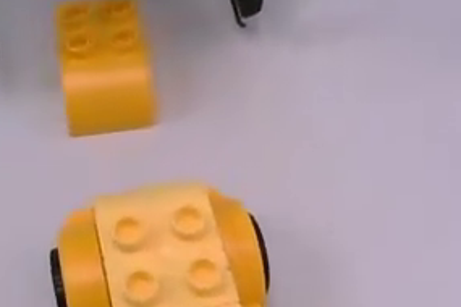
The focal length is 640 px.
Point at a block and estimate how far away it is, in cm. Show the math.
Position in the image: (102, 44)
Endpoints: (61, 70), (150, 59)
Apparent size = √((150 − 61)² + (70 − 59)²) = 90 px
Physical size ≈ 3.2 cm
Depth = focal length × physical size / apparent size = 640 × 3.2 / 90 = 22.8 cm
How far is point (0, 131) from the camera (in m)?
0.24
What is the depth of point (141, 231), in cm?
16.5
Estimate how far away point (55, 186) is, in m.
0.22
